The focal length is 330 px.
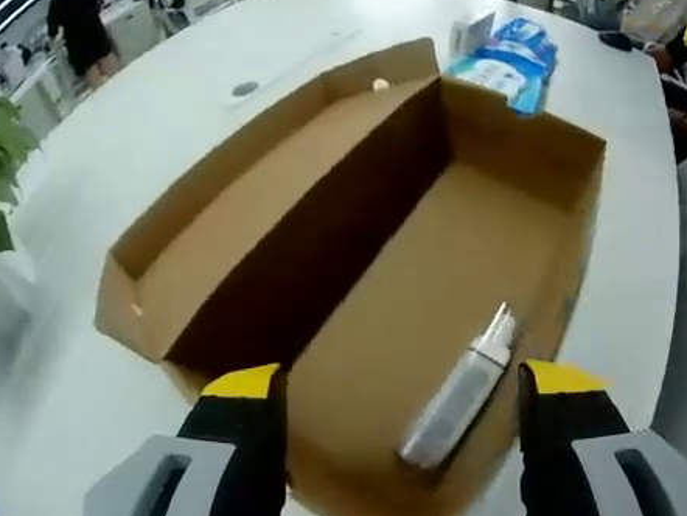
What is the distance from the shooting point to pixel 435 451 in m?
0.157

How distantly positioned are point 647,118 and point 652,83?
0.193 m

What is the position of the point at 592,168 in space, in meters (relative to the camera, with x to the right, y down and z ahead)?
(0.192, -0.067, 0.195)

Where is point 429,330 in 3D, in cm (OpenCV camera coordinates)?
(5.9, 5.2, 22.3)

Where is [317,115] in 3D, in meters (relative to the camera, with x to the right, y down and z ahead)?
(-0.033, -0.159, 0.349)

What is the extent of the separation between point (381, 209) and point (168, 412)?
0.247m

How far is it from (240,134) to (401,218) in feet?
0.591

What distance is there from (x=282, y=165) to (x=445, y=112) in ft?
0.493

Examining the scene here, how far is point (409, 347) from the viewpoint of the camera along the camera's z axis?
0.219 meters

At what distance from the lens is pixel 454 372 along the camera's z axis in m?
0.180

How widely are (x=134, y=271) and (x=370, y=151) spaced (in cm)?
23.3

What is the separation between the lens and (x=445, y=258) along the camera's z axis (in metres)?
0.249

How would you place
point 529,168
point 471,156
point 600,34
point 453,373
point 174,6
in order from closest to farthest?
point 453,373
point 529,168
point 471,156
point 600,34
point 174,6

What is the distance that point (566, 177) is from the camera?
22.5 centimetres

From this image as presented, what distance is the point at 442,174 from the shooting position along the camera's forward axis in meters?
0.292

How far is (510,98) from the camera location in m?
0.290

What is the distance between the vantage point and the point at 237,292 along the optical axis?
0.582ft

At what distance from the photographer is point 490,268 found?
23.8 cm

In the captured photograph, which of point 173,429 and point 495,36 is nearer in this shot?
point 173,429

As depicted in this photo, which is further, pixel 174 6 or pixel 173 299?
pixel 174 6

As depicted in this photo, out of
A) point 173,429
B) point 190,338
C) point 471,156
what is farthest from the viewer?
point 471,156

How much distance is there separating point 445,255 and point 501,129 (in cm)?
11.8

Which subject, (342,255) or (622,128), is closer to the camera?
(342,255)
